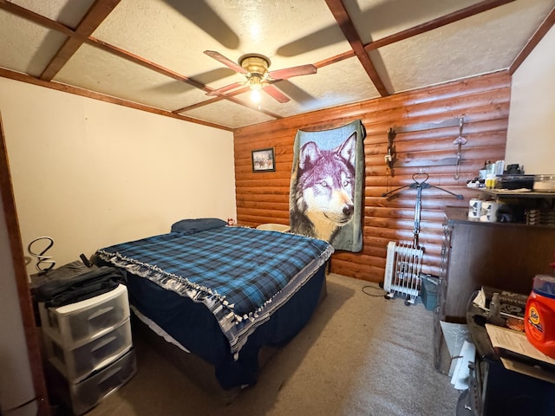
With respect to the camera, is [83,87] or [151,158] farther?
[151,158]

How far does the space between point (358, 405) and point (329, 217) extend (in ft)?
6.92

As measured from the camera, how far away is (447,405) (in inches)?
52.1

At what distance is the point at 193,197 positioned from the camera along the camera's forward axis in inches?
140

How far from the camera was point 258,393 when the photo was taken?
1.43 metres

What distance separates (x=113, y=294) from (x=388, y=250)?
2746mm

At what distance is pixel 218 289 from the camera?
141 cm

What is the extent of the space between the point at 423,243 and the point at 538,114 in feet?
4.98

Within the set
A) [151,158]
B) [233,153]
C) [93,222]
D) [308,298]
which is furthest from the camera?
[233,153]

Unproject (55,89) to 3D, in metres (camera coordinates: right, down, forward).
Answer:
(-2.25, -1.20, 2.17)

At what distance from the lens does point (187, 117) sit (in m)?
3.37

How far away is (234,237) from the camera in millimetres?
2754

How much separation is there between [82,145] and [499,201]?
3782 mm

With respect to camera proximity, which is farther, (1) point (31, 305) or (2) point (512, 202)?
(2) point (512, 202)

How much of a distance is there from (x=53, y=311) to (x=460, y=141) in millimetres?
3688

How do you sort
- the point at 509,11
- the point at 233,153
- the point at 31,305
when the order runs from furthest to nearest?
1. the point at 233,153
2. the point at 509,11
3. the point at 31,305

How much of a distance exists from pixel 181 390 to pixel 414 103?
3460 mm

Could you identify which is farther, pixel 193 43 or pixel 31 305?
pixel 193 43

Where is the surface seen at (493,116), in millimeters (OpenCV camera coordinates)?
(2135, -903, 2109)

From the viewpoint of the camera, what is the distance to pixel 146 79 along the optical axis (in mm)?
2143

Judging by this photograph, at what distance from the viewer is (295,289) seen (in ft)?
5.96

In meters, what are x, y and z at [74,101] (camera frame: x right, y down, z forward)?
(-2.17, -1.13, 2.28)

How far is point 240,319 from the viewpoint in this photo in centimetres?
125
